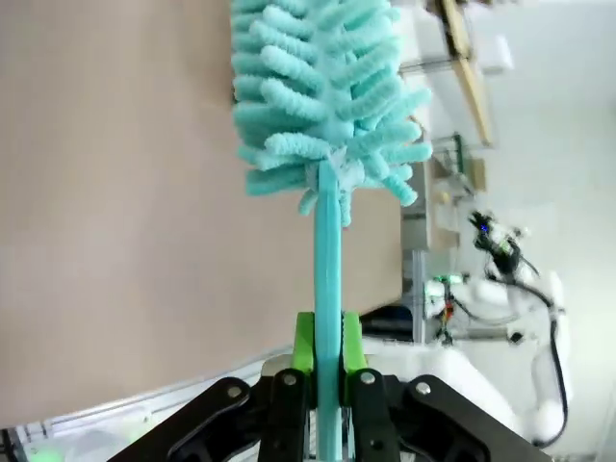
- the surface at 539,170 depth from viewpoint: 2.9 m
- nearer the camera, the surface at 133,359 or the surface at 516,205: The surface at 133,359
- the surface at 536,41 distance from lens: 2.0 m
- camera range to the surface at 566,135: 2.7 m
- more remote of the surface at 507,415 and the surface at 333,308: The surface at 507,415
